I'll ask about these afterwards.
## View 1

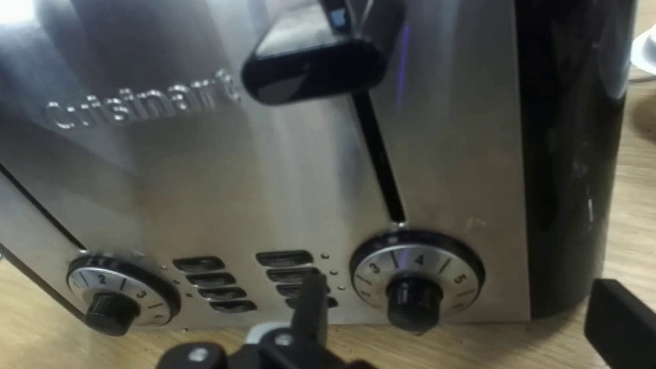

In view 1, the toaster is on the left.
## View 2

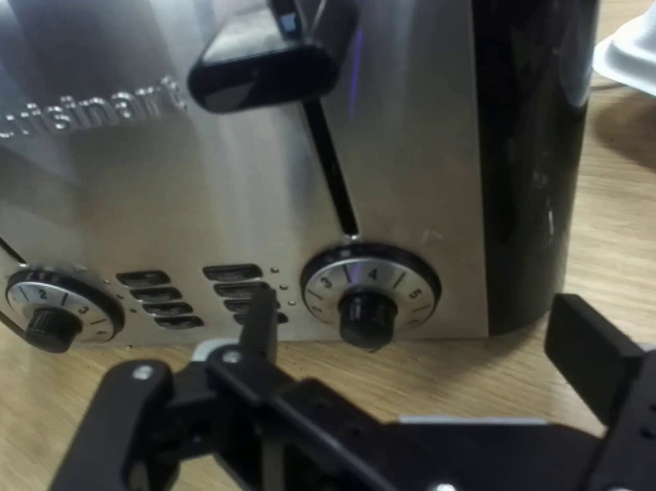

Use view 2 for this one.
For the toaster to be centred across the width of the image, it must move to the right.
